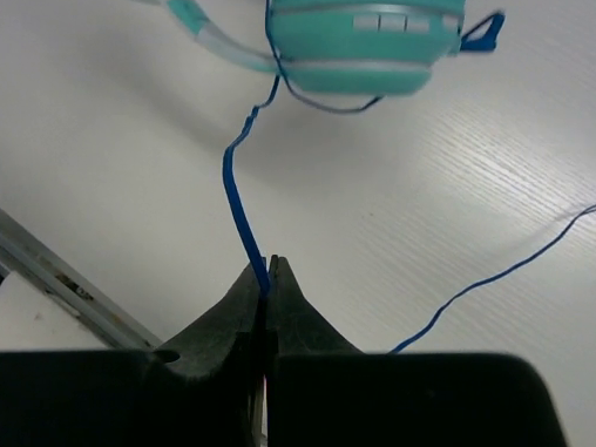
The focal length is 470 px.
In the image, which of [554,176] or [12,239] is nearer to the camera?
[554,176]

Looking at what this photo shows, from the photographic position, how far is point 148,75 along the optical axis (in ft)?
1.332

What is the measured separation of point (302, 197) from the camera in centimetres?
38.4

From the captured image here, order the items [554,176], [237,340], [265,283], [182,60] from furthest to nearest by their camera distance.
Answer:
[182,60] → [554,176] → [265,283] → [237,340]

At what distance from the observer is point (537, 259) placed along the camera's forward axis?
357 millimetres

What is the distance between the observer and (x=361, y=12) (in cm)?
17.9

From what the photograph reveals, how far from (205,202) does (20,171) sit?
18.5cm

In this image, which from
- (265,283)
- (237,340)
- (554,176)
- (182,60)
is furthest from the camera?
(182,60)

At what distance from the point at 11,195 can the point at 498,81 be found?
1.441 feet

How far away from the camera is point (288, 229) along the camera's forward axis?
15.15 inches

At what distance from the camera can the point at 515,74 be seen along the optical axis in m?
0.362

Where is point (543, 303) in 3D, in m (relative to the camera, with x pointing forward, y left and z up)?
(0.356, -0.186, -0.060)

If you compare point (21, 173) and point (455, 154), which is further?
point (21, 173)

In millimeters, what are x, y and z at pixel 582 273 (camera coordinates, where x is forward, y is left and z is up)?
(352, -214, -38)

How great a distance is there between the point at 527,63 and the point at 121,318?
396 millimetres

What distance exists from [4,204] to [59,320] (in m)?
0.123

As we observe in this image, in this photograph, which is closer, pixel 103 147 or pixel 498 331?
pixel 498 331

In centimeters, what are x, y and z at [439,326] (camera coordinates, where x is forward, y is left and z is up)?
(36.6, -11.0, -8.0)

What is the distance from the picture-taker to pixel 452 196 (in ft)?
1.203

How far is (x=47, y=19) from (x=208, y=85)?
17.6 centimetres

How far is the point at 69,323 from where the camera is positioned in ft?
1.340

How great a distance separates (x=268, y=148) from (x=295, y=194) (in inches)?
1.78

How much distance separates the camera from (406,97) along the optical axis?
1.224 ft
